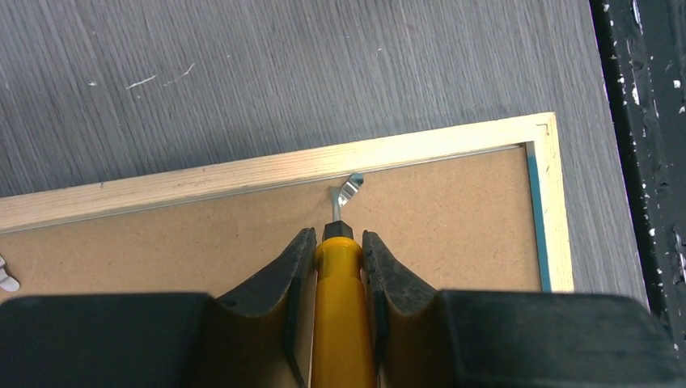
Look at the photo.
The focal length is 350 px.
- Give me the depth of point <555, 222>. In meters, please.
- About 0.197 meters.
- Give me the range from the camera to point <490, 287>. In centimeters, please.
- Close to 20.6 centimeters.
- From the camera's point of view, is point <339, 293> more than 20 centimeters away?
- no
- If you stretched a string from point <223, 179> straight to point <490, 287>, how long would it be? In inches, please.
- approx 6.4 inches
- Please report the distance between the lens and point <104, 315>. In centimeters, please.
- 3.3 centimeters.
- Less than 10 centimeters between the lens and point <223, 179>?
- no
